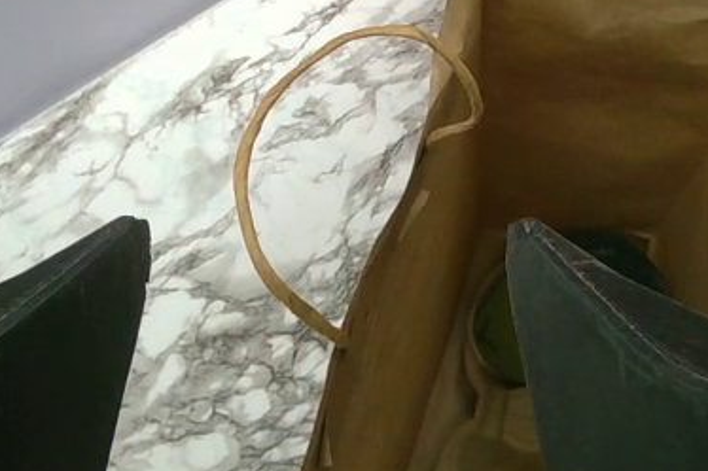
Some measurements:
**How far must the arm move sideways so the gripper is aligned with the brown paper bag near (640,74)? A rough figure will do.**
13cm right

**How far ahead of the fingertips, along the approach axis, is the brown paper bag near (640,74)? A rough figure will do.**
approximately 15cm

